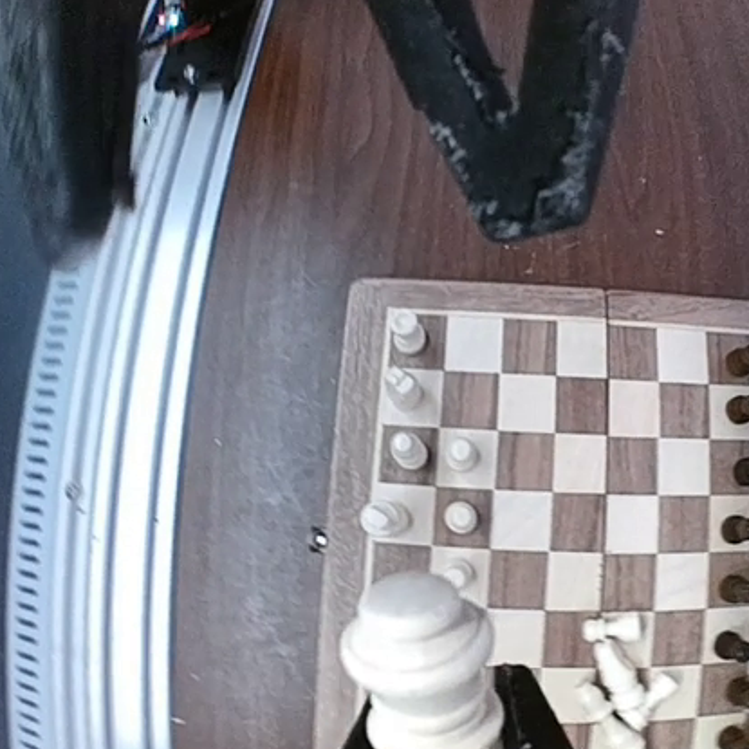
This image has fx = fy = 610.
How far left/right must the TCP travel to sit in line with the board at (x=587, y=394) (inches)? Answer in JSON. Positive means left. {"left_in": -2.8}
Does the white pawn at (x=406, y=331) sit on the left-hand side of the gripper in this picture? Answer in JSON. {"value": true}
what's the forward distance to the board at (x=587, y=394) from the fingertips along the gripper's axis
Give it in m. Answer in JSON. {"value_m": 0.223}
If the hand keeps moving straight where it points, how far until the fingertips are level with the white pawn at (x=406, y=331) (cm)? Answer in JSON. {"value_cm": 23.5}
